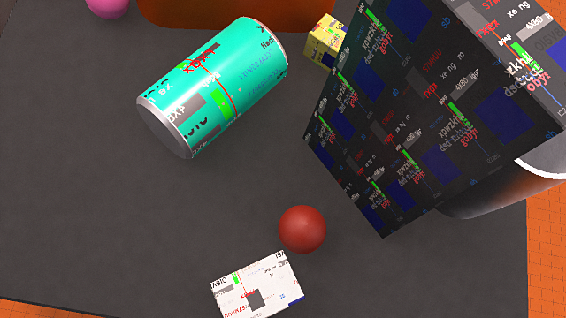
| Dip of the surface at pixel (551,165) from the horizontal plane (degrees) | 89 degrees |
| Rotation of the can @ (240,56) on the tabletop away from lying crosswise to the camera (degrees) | 47 degrees |
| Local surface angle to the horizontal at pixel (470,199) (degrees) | 88 degrees |
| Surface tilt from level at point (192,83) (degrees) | 2 degrees |
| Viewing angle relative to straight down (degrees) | 21 degrees |
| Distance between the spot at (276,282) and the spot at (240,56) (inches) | 7.2 in |
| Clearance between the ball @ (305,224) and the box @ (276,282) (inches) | 0.2 in |
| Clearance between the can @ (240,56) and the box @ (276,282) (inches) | 3.9 in |
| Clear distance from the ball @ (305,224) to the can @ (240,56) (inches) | 3.4 in |
